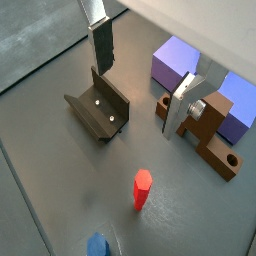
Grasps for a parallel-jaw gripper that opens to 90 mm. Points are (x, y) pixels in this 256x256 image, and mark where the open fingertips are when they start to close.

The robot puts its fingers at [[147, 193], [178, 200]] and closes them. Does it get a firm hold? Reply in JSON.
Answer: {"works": false, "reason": "finger_hits_object"}

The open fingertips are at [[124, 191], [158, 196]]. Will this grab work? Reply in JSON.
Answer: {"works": true}

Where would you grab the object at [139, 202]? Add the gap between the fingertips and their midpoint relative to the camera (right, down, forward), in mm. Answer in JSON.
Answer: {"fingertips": [[126, 183], [156, 196]], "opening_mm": 44, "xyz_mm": [23, 66, 220]}

